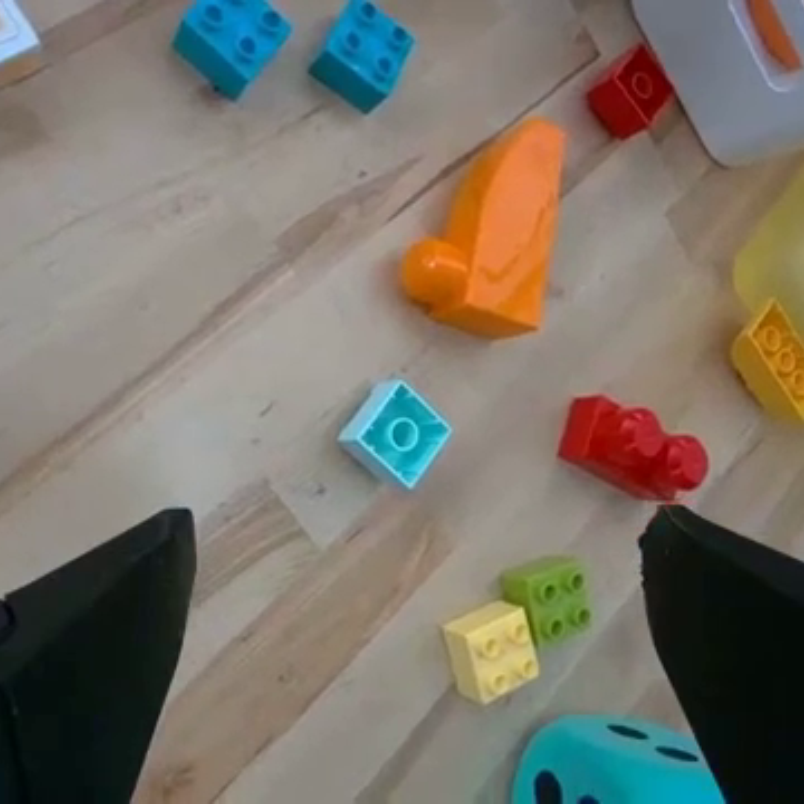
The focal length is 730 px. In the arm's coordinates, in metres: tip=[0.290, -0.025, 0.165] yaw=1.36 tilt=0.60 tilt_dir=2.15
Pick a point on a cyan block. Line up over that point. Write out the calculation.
Cyan block: at (396, 432)
Going straight down, the gripper lands at: (171, 486)
Gap right in the image ≈ 0.088 m
Gap up in the image ≈ 0.021 m
Image right, in the arm's axes = (cos(yaw), sin(yaw)) = (cos(1.36), sin(1.36)) = (0.209, 0.978)
Image up, in the arm's axes = (-sin(yaw), cos(yaw)) = (-0.978, 0.209)
Move = gap right · image right + gap up · image up = 0.088 · (0.209, 0.978) + 0.021 · (-0.978, 0.209) = (-0.002, 0.090) m
Goal = tip + move = (0.290, -0.025) + (-0.002, 0.090) = (0.288, 0.065) m
Distance to move = √((-0.002)² + 0.090²) = 0.090 m
Lined up before moving (within 0.02 m)? 0.090 ≥ 0.02, so no
